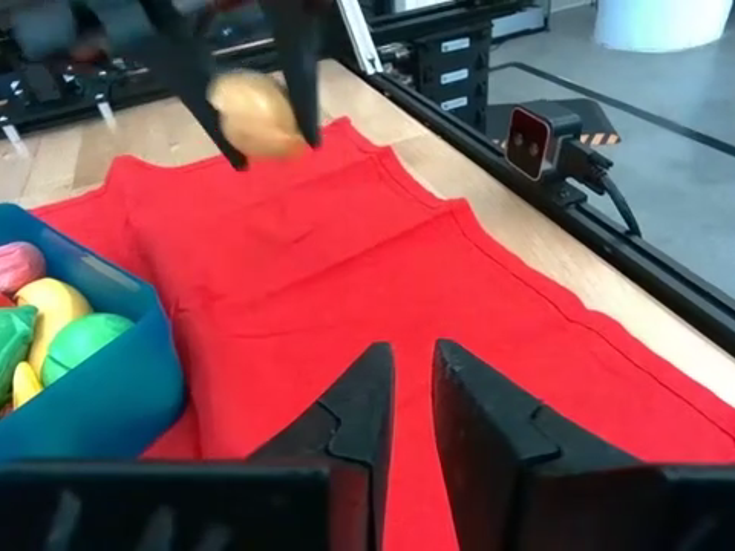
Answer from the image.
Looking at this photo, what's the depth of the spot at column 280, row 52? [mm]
Estimated at 236 millimeters.
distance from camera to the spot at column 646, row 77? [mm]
I'd say 2651 millimeters.
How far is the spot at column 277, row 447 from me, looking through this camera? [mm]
About 63 millimeters.
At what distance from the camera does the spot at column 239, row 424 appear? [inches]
It's 9.2 inches away.
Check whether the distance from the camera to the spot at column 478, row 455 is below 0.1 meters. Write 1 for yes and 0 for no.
1
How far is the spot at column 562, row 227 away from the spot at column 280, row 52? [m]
Approximately 0.213 meters.
